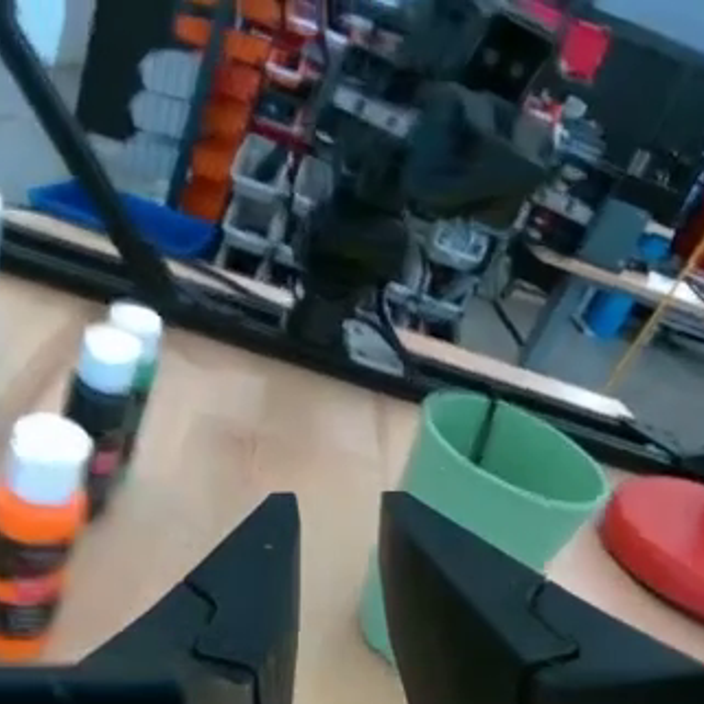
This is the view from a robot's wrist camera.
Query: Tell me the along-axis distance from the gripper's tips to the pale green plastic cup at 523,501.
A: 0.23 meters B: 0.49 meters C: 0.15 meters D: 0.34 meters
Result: C
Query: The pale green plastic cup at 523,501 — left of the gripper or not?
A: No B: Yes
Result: A
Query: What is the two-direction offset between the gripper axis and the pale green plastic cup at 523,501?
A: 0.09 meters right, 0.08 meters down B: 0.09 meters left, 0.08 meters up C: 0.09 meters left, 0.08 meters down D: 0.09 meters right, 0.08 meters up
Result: A
